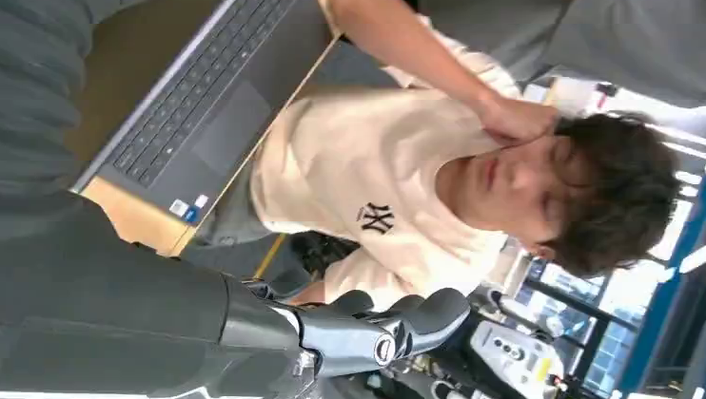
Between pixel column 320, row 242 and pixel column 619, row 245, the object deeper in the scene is pixel column 320, row 242.
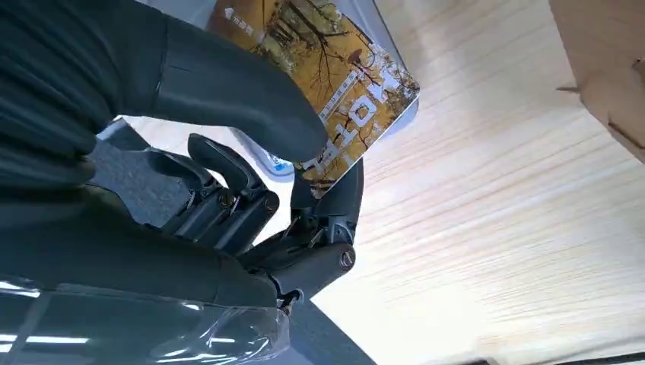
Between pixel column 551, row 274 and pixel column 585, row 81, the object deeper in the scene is pixel column 551, row 274.
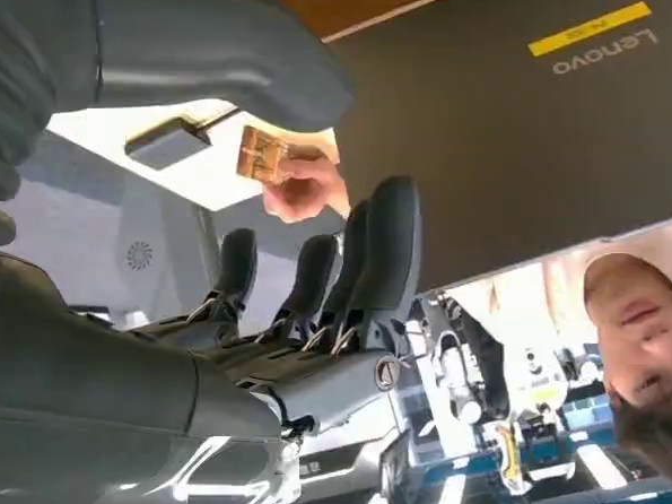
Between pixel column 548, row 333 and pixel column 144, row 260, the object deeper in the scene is pixel column 144, row 260.
